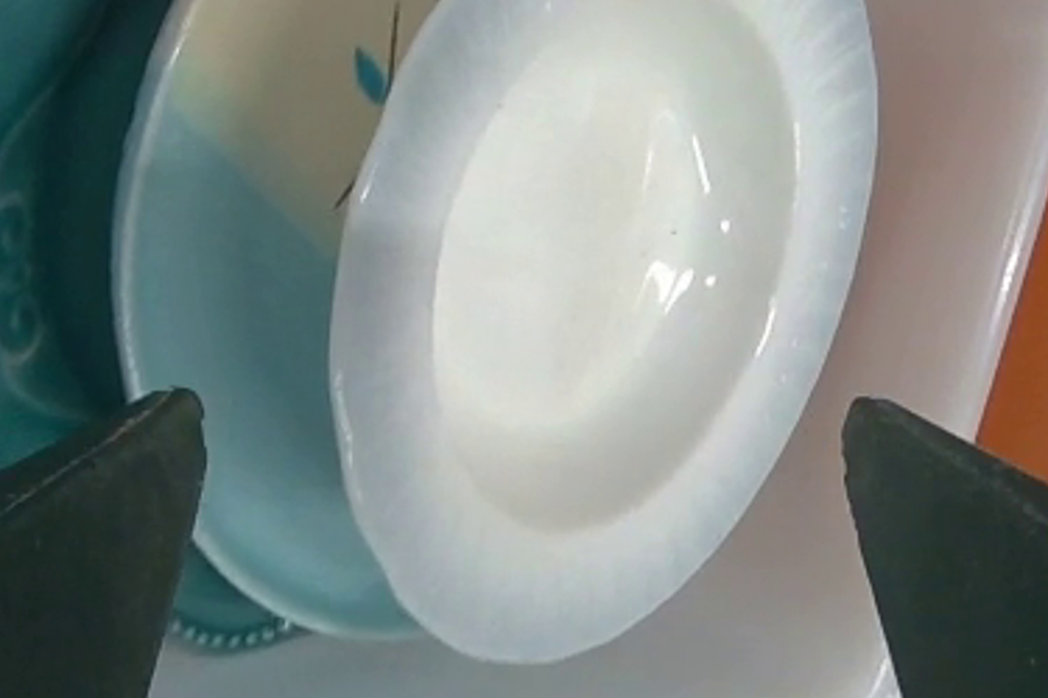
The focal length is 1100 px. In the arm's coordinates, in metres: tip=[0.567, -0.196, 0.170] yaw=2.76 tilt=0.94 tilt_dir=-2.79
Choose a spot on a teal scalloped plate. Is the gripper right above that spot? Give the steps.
Teal scalloped plate: pixel (9, 43)
Where the gripper would land: (331, 340)
Offset right in the picture ~ -0.027 m
Offset up in the picture ~ 0.046 m
Picture right, in the arm's axes = (cos(yaw), sin(yaw)) = (cos(2.76), sin(2.76)) = (-0.928, 0.372)
Picture up, in the arm's axes = (-sin(yaw), cos(yaw)) = (-0.372, -0.928)
Move = offset right * picture right + offset up * picture up = -0.027 * (-0.928, 0.372) + 0.046 * (-0.372, -0.928) = (0.008, -0.053) m
New position = tip + move = (0.567, -0.196) + (0.008, -0.053) = (0.575, -0.249) m
Length of the move = sqrt(0.008**2 + (-0.053)**2) = 0.054 m
Lined up (within 0.02 m)? 0.054 >= 0.02, so no
